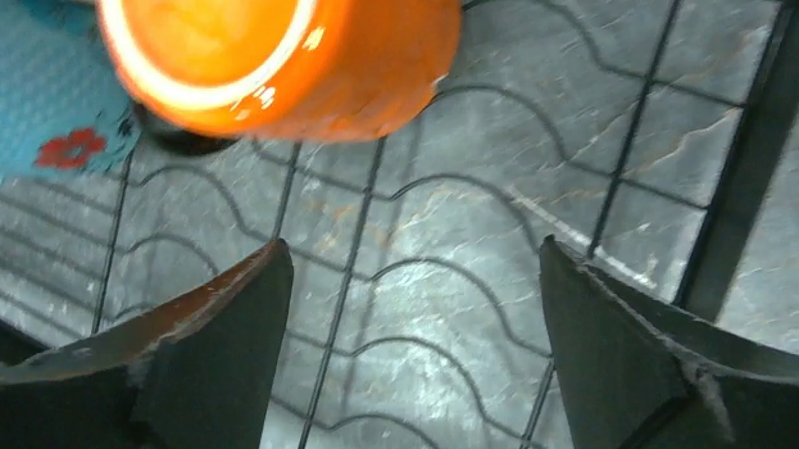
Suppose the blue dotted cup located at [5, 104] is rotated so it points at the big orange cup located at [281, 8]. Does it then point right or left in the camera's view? right
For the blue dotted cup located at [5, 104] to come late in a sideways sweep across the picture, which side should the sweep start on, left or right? right
